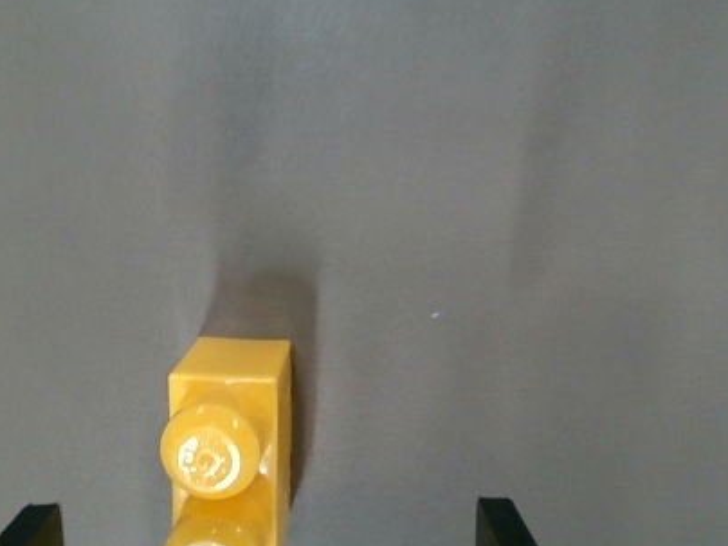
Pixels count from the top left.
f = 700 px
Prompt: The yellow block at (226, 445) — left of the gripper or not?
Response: yes

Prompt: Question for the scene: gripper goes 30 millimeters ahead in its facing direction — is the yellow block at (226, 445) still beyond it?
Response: no

